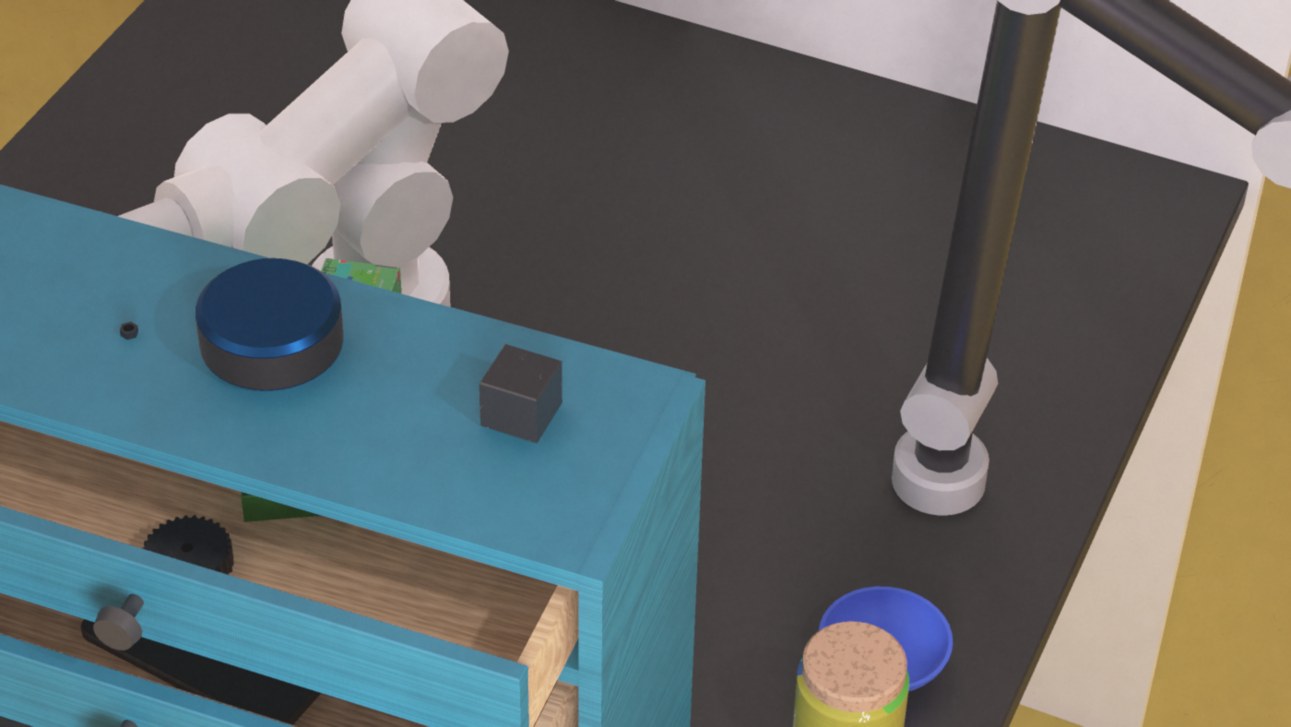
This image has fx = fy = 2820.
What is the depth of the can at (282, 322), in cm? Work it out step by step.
True size ~ 8.4 cm
Edge pixels: (197, 330), (342, 318)
Size in pixels = sqrt((342 - 197)**2 + (330 - 318)**2) = 145 px
Depth = focal length * true size / size in pixels = 2820 * 8.4 / 145 = 163.4 cm
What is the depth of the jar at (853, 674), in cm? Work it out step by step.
True size ~ 7.4 cm
Edge pixels: (797, 674), (907, 674)
Size in pixels = 907 - 797 = 110 px
Depth = focal length * true size / size in pixels = 2820 * 7.4 / 110 = 189.7 cm
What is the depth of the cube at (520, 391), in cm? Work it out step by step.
True size ~ 4.9 cm
Edge pixels: (507, 434), (533, 353)
Size in pixels = sqrt((533 - 507)**2 + (434 - 353)**2) = 85 px
Depth = focal length * true size / size in pixels = 2820 * 4.9 / 85 = 162.6 cm
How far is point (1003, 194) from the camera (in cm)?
194.9
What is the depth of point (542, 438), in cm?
162.2
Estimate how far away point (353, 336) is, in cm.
168.1
